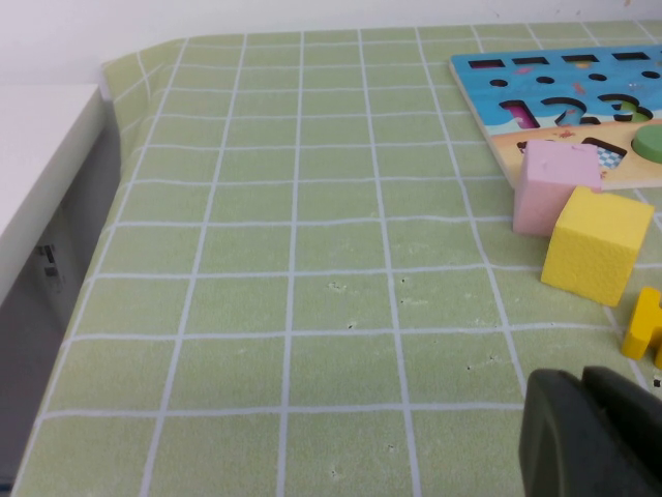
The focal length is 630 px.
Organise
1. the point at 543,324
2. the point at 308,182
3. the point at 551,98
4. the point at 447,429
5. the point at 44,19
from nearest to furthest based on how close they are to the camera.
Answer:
the point at 447,429 < the point at 543,324 < the point at 308,182 < the point at 551,98 < the point at 44,19

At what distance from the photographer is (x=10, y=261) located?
16.02 inches

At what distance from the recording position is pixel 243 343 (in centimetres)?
30.9

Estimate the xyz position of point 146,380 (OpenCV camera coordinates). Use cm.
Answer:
(-8.6, 5.8, 29.1)

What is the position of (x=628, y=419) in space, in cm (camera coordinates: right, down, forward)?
(4.4, 2.5, 9.5)

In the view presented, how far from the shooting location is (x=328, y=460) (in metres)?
0.258

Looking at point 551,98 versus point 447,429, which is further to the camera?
point 551,98

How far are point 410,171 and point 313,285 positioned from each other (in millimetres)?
132

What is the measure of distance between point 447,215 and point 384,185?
0.169 ft

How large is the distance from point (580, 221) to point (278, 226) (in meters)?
0.172

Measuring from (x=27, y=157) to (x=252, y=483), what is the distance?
0.347 metres

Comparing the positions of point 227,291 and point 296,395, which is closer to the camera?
point 296,395

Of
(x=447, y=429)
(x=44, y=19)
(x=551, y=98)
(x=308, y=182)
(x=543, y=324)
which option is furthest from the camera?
(x=44, y=19)

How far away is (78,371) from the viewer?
29.5cm

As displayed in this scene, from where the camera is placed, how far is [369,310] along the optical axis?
32.7 centimetres

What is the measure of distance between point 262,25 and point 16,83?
0.819ft

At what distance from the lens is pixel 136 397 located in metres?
0.284

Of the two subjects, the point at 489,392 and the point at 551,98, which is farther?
the point at 551,98

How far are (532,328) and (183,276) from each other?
0.613ft

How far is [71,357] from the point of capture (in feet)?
0.991

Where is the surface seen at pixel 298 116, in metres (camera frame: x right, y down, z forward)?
(-0.028, -0.110, 0.500)

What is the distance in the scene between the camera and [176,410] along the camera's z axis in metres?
0.278

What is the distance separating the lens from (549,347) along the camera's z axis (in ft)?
1.004
